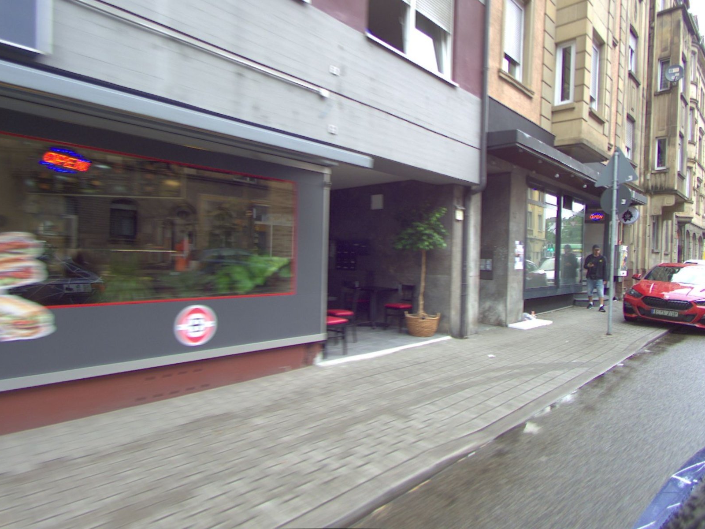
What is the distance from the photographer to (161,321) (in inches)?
159

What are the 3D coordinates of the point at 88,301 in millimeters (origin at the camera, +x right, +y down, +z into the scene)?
(-2429, 330, 3939)

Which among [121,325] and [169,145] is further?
[169,145]

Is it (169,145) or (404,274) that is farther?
(404,274)

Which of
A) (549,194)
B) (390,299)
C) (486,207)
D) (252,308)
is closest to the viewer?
(252,308)

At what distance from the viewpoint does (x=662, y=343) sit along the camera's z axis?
26.6ft

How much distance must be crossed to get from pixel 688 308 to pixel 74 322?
11121 mm

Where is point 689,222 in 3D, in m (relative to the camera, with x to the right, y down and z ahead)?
(19.35, -2.35, 25.97)

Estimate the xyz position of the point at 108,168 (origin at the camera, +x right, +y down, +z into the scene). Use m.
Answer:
(-3.97, -1.50, 6.93)

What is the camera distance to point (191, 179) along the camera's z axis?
7.24 m

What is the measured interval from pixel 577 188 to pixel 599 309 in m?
3.27

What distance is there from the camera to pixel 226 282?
4.74m

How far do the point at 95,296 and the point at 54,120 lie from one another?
1.47 meters

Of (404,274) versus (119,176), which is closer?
(119,176)

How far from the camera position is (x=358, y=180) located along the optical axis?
903 centimetres

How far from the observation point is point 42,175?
6773 mm

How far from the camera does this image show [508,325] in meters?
9.29

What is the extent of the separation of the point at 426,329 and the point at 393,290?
4.43 ft

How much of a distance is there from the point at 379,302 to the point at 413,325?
1.42 meters

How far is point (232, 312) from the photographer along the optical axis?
15.0 ft

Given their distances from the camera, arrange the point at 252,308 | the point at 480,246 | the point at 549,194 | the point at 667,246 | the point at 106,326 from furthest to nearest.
the point at 667,246
the point at 549,194
the point at 480,246
the point at 252,308
the point at 106,326

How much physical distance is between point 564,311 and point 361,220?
6281 millimetres

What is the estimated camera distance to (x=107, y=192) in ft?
22.7
